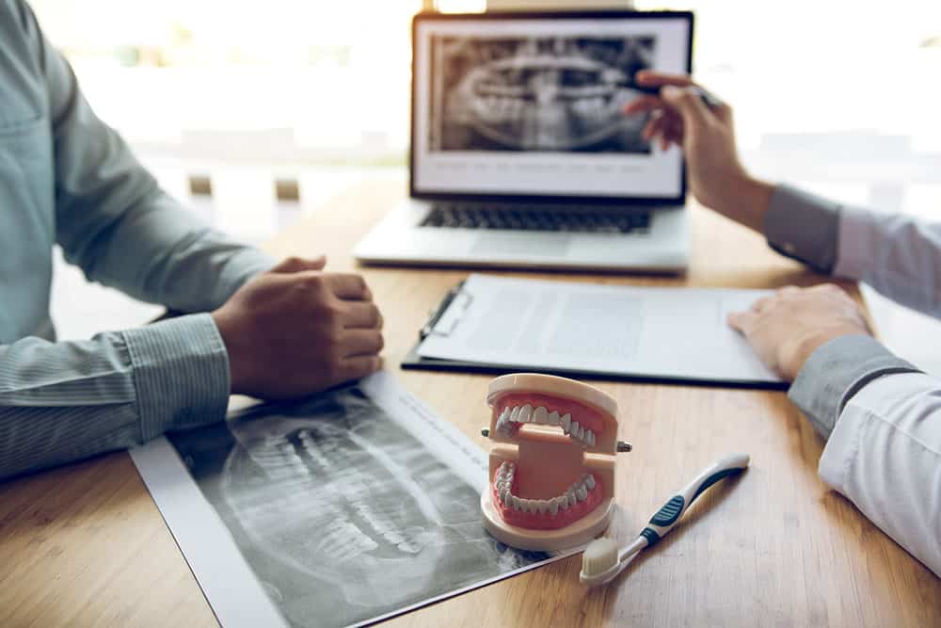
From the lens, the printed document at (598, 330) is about 106 centimetres away.
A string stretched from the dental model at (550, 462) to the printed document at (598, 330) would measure 27 centimetres.
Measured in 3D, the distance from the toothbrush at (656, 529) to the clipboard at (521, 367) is 22 centimetres.
